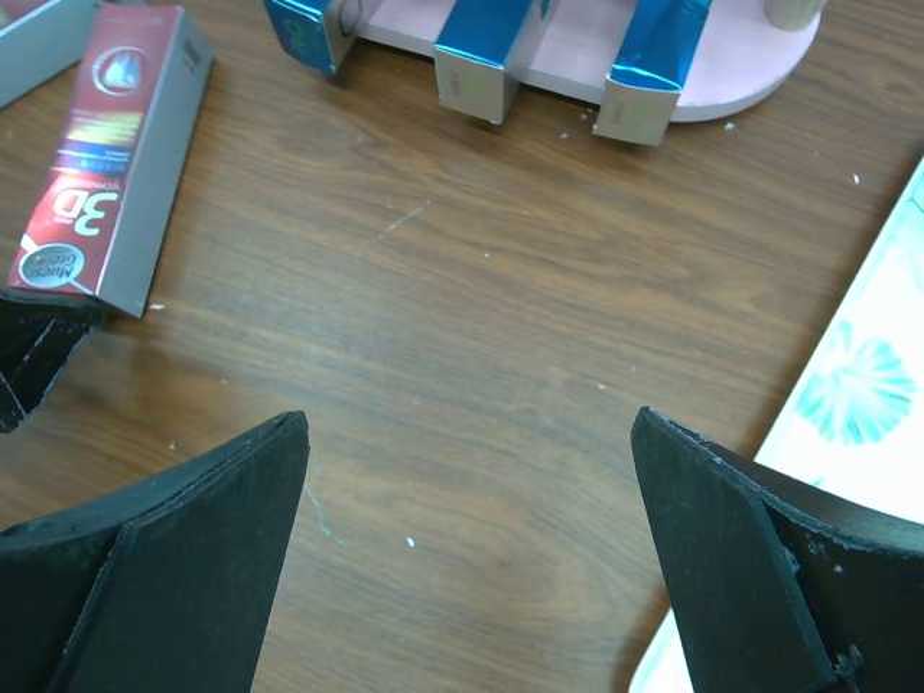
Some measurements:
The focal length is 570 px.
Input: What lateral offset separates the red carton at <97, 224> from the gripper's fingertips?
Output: left: 21.5 cm
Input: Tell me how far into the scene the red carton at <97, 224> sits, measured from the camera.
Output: approximately 32.2 cm
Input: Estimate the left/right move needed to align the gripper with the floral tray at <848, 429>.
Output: right: 21.0 cm
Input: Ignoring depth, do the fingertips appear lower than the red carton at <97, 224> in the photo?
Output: yes
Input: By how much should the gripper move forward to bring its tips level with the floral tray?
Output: approximately 8.7 cm
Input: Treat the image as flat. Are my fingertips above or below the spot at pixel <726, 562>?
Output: above
